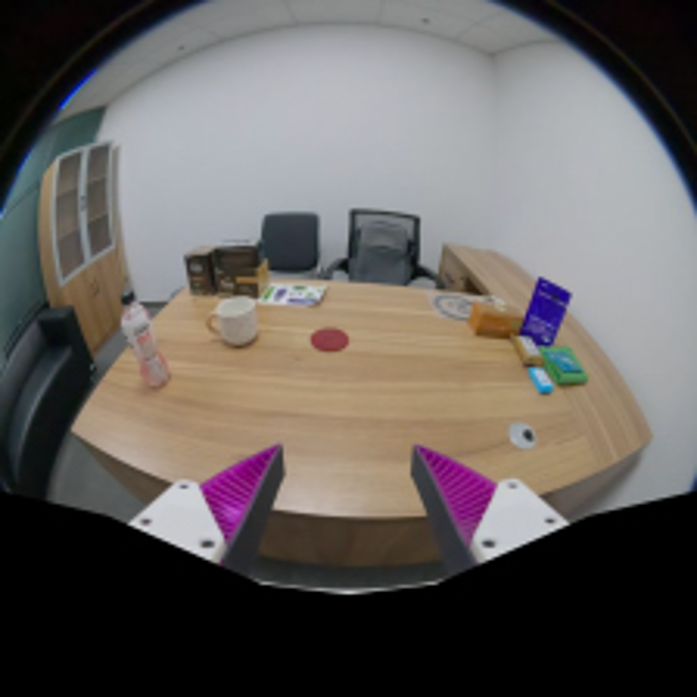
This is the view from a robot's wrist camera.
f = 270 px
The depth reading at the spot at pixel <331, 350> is 61 centimeters.
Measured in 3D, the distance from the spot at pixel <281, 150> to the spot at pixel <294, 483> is 193 centimeters.
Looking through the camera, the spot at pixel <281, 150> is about 145 centimeters away.
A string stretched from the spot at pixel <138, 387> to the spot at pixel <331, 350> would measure 46 centimeters.
